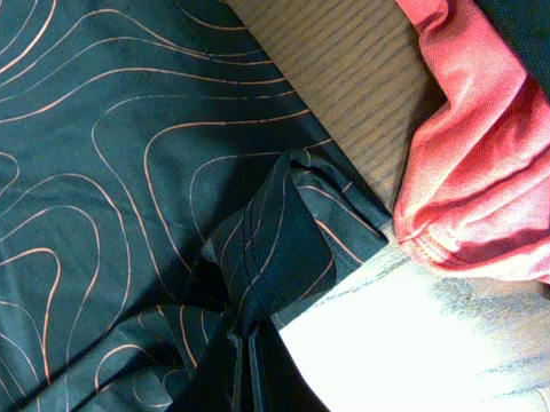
Q: depth from camera for the surface at (172,341)
A: 17.9 centimeters.
Q: Give me the depth of the surface at (413,359).
A: 17.9 centimeters.
Q: How distant is the surface at (170,126) from the surface at (172,341)?
A: 10.4 centimeters.
Q: If you measured straight from the surface at (413,359) to the surface at (251,322) with a ruler, what would you get?
A: 12.6 centimeters.
Q: Which has the larger depth value, the surface at (371,156) or the surface at (251,322)?
A: The surface at (371,156).
Q: What's the distance between the surface at (141,48) and the surface at (371,156)?
A: 11.1 centimeters.
Q: quick q: the surface at (141,48) under 40 centimeters from the cam? True or false?
A: True.
